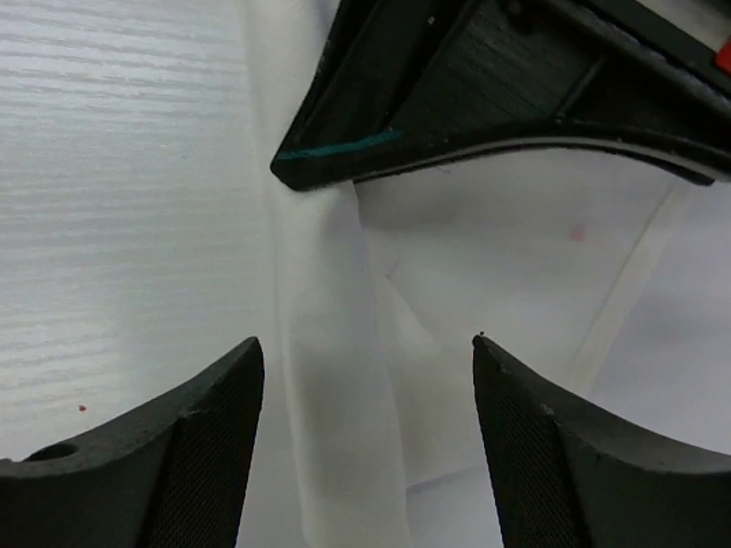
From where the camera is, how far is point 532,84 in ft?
0.411

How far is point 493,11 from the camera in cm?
12.7

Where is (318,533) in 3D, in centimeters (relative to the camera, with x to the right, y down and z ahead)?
(-1.7, 9.7, 19.8)

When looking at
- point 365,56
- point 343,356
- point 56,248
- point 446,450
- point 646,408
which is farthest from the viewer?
point 646,408

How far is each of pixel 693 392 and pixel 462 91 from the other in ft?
0.685

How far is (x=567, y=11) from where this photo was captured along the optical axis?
0.357 feet

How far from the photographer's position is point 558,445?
0.273 feet

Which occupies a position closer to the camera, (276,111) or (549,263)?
(276,111)

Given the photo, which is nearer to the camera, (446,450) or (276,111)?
(276,111)

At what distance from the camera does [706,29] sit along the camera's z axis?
0.097 metres

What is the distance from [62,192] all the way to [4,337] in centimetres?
4.8

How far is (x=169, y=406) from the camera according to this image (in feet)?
0.328

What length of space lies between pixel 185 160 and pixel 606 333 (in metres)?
0.188

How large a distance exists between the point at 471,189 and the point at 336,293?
6.9 cm

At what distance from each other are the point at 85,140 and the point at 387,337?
121 millimetres

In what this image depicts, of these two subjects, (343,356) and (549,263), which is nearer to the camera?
(343,356)

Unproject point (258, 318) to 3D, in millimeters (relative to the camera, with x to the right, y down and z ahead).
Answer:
(-37, 16, 187)

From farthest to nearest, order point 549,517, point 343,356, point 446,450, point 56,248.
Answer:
point 446,450, point 343,356, point 56,248, point 549,517

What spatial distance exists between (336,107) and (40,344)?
0.383 ft

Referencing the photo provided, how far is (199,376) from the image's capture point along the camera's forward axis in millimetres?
119

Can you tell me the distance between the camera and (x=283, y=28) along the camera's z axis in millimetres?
182

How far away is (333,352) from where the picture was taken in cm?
19.1

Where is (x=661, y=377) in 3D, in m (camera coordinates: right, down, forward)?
(0.139, 0.049, 0.249)
